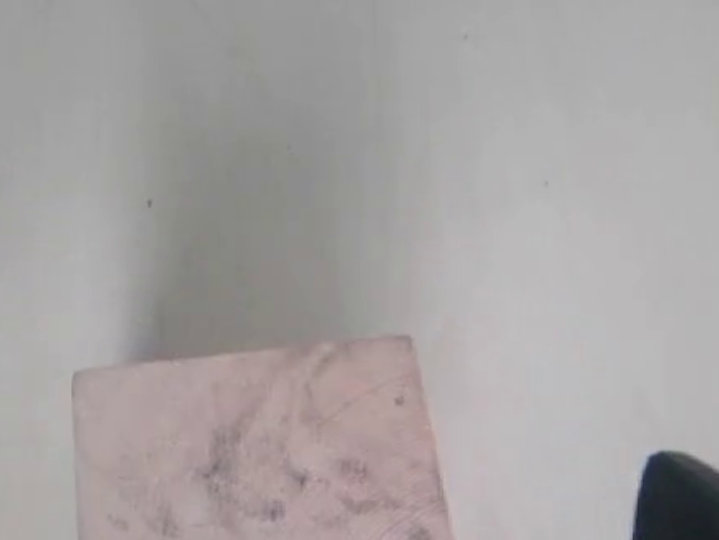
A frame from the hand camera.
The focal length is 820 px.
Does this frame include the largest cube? yes
